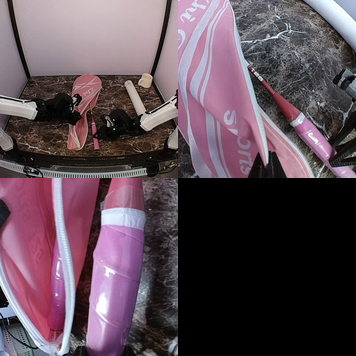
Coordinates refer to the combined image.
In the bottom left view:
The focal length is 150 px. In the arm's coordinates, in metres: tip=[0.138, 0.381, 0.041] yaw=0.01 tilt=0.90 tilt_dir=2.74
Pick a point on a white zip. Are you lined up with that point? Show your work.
White zip: pixel (65, 261)
Where the gripper would land, going straight down: (132, 336)
Gap right in the picture ≈ -0.028 m
Gap up in the picture ≈ 0.063 m
Picture right, in the arm's axes = (cos(yaw), sin(yaw)) = (cos(0.01), sin(0.01)) = (1.000, 0.010)
Picture up, in the arm's axes = (-sin(yaw), cos(yaw)) = (-0.010, 1.000)
Move = gap right × picture right + gap up × picture up = -0.028 × (1.000, 0.010) + 0.063 × (-0.010, 1.000) = (-0.029, 0.063) m
New position = tip + move = (0.138, 0.381) + (-0.029, 0.063) = (0.109, 0.444) m
Length of the move = √((-0.029)² + 0.063²) = 0.069 m
Lined up (within 0.02 m)? 0.069 ≥ 0.02, so no
